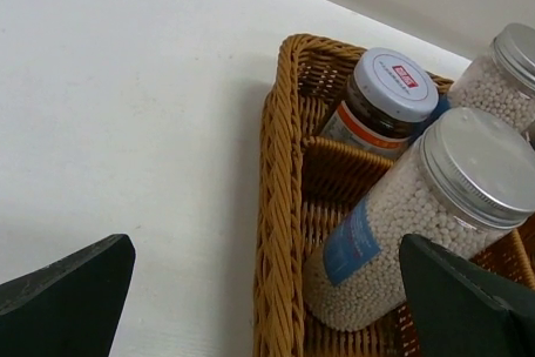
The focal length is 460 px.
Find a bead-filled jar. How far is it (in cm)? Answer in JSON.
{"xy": [471, 181], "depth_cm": 18.3}
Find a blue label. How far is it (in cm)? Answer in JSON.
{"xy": [351, 246], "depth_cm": 24.4}
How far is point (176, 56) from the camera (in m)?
0.392
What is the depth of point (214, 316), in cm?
27.4
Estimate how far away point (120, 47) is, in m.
0.373
